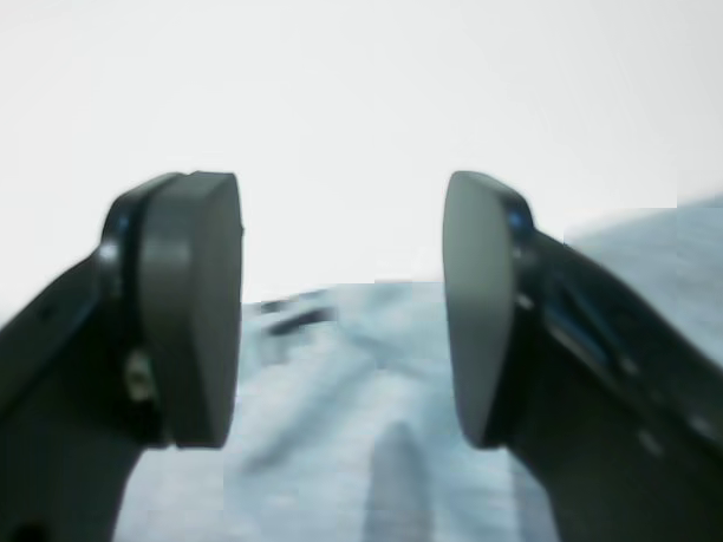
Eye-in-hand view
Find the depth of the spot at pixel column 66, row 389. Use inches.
Approximately 3.0 inches.

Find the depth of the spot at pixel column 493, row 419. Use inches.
Approximately 3.7 inches.

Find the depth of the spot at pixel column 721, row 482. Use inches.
Approximately 2.1 inches.

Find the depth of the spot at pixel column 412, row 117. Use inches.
Approximately 12.3 inches.

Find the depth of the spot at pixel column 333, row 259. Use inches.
Approximately 12.0 inches.

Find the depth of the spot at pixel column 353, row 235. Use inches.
Approximately 12.0 inches.

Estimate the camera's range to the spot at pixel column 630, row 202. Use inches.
Roughly 10.6 inches.

